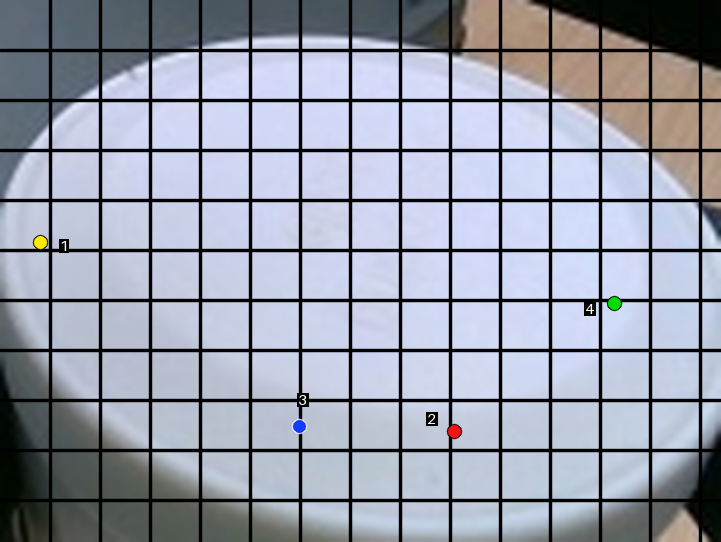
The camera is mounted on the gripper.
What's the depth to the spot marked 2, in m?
around 0.068 m

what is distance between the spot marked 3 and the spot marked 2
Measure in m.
around 0.010 m

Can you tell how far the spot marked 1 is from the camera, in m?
around 0.073 m

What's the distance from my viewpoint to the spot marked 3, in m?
around 0.066 m

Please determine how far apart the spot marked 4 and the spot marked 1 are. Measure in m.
around 0.042 m

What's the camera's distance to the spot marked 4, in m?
around 0.077 m

